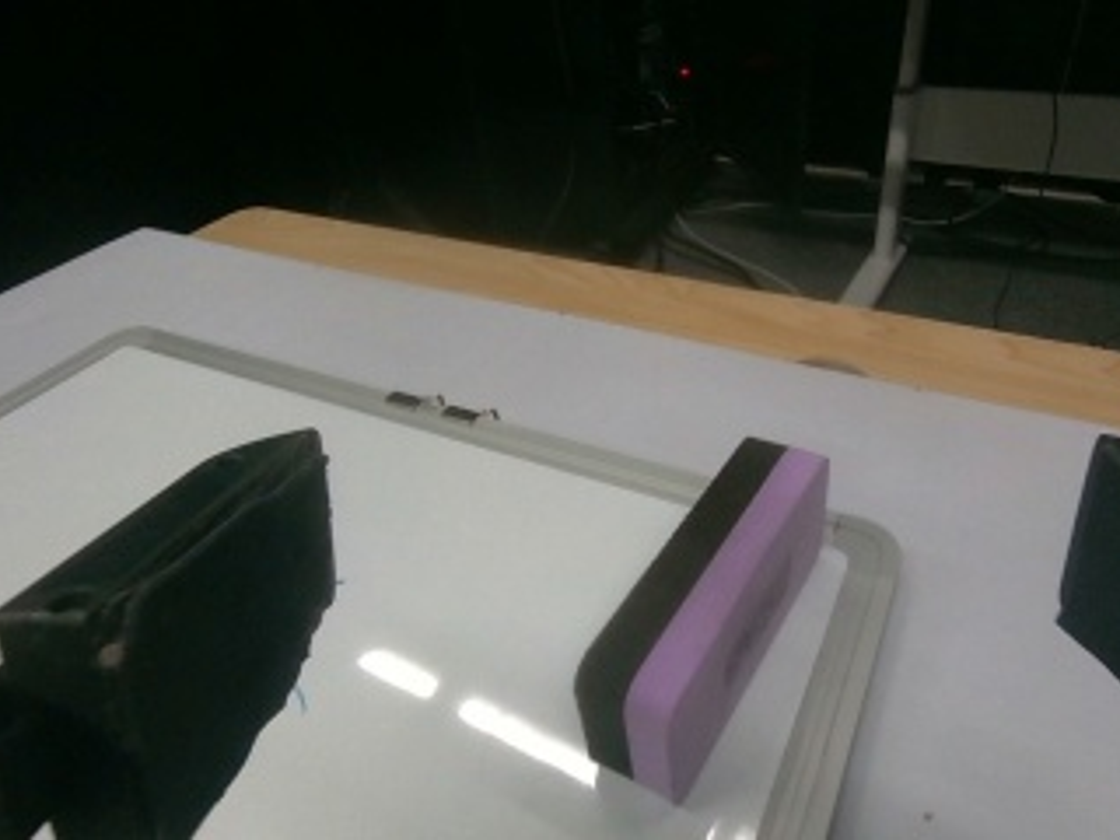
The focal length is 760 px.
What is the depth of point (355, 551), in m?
0.297
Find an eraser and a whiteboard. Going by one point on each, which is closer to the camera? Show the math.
Eraser: pixel (684, 638), depth ≈ 19.5 cm
Whiteboard: pixel (502, 526), depth ≈ 30.0 cm
Comparison: 19.5 < 30.0
Closer to the camera: eraser
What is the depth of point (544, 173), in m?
1.689
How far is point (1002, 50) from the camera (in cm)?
153.5
